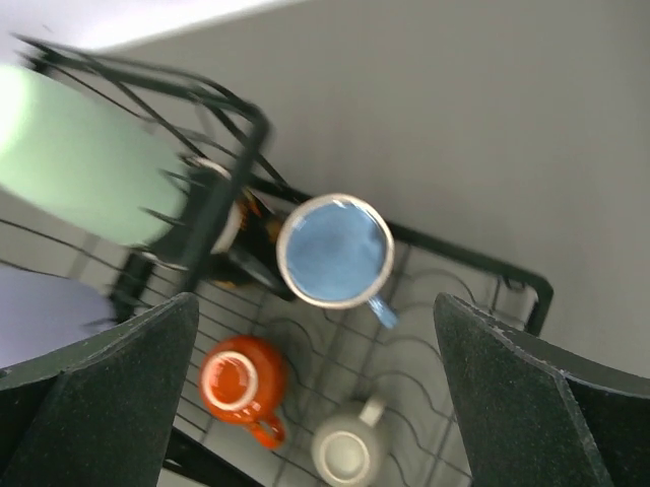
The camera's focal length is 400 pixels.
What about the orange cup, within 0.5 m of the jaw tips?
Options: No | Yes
Yes
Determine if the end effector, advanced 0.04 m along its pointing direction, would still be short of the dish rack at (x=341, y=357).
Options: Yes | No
Yes
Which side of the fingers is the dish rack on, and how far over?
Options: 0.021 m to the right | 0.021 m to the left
0.021 m to the right
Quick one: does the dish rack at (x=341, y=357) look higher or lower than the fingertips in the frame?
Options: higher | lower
lower
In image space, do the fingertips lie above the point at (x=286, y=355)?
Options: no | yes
yes
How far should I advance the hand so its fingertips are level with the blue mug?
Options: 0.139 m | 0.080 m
0.139 m
